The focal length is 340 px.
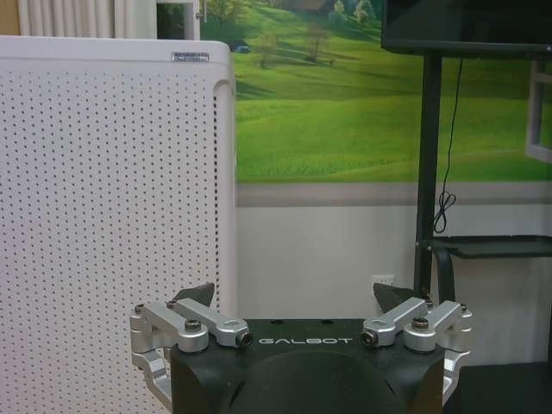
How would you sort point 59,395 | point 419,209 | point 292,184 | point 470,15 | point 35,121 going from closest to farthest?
point 35,121 < point 59,395 < point 470,15 < point 419,209 < point 292,184

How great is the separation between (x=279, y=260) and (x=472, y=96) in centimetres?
90.8

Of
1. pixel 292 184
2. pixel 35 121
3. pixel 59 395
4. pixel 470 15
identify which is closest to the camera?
pixel 35 121

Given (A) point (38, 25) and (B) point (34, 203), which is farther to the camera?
(A) point (38, 25)

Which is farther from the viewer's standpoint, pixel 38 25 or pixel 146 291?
pixel 38 25

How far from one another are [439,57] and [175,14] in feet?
2.829

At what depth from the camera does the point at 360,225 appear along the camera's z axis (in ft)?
4.049

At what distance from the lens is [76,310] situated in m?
0.683

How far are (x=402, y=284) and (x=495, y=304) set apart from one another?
0.383m

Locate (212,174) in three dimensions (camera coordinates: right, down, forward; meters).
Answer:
(-0.128, -0.076, 0.670)

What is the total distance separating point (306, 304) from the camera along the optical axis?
4.134ft

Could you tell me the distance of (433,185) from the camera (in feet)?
3.566

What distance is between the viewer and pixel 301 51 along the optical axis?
1156mm

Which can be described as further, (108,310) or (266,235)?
(266,235)

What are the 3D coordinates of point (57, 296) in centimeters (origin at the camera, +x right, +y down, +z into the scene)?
(-44.4, 16.8, 67.8)

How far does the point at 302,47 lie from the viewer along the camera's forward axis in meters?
1.155

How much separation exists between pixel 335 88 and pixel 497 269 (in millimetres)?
909

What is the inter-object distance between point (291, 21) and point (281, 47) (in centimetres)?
9.2

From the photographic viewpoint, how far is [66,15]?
0.963 metres

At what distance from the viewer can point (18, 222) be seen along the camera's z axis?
659 millimetres

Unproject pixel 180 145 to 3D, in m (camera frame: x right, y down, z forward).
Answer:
(-0.189, -0.132, 0.660)

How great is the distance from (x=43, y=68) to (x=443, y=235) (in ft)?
4.164

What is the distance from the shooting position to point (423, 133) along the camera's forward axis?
1.084 metres
